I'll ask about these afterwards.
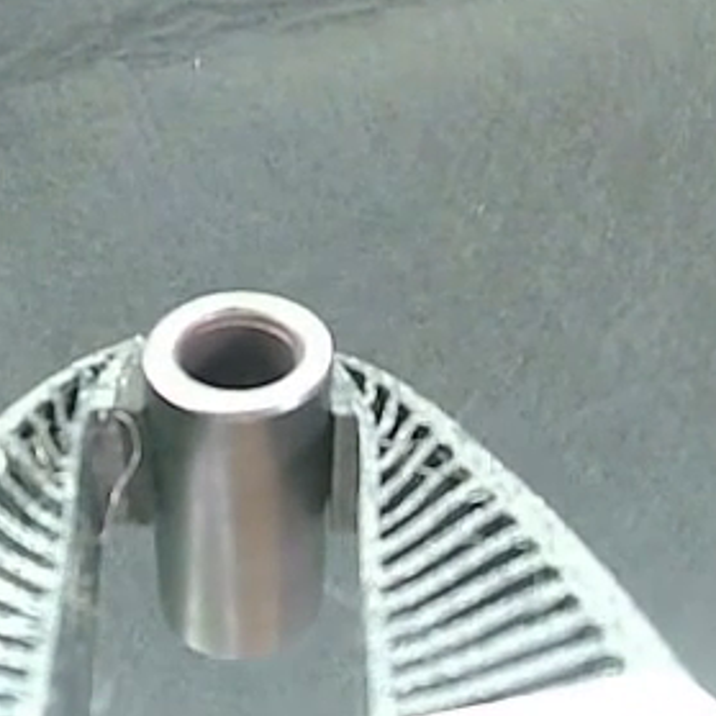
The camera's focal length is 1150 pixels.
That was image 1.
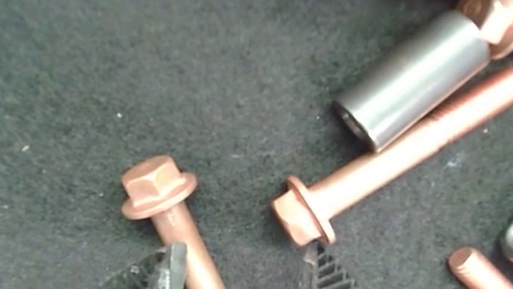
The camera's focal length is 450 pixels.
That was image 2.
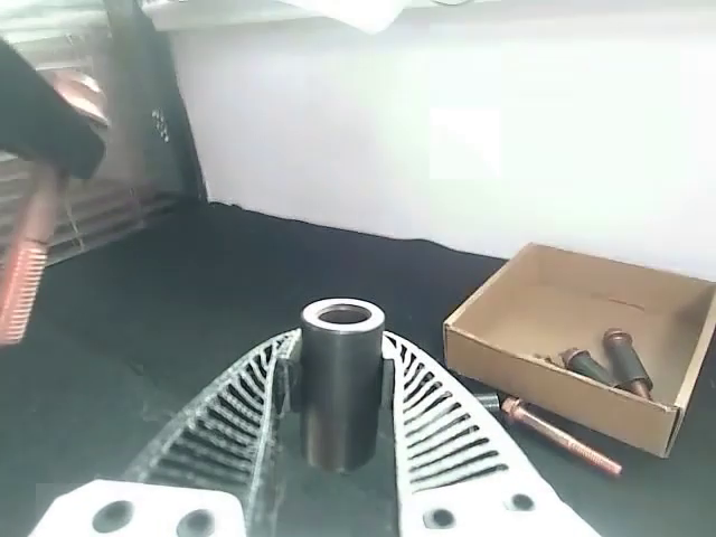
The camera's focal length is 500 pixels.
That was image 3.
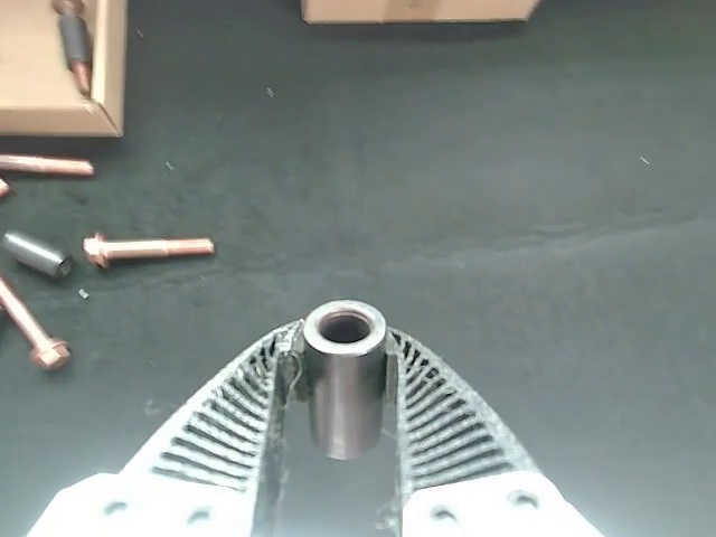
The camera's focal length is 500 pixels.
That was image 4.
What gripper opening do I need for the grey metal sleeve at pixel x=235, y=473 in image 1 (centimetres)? The width across the grey metal sleeve at pixel x=235, y=473 in image 1 works out to 1.9 centimeters.
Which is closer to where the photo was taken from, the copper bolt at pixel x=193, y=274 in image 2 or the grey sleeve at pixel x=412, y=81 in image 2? Of the two, the copper bolt at pixel x=193, y=274 in image 2 and the grey sleeve at pixel x=412, y=81 in image 2, the one nearest the camera is the grey sleeve.
